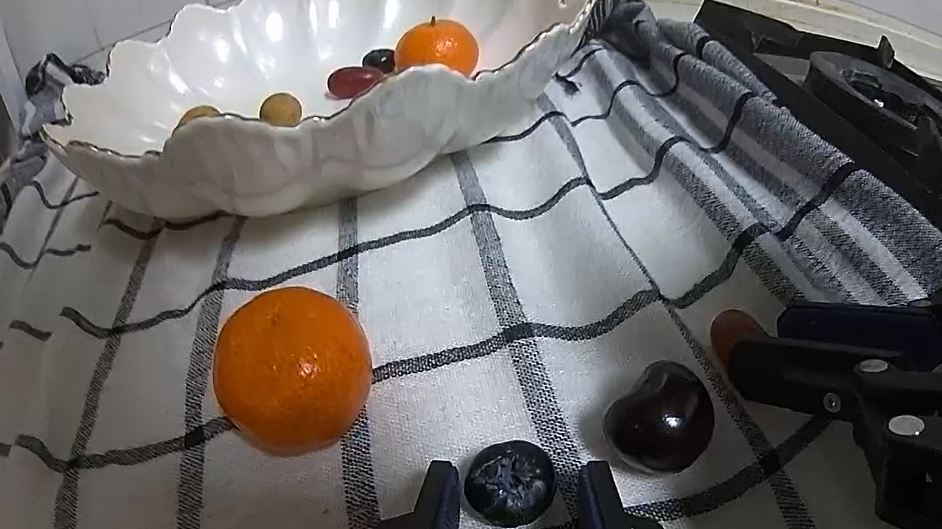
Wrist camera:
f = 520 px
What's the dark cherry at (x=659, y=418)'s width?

1.1 inches

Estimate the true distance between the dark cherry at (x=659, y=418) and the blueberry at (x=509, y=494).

1.6 inches

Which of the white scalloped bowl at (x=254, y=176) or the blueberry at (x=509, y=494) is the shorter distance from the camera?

the blueberry

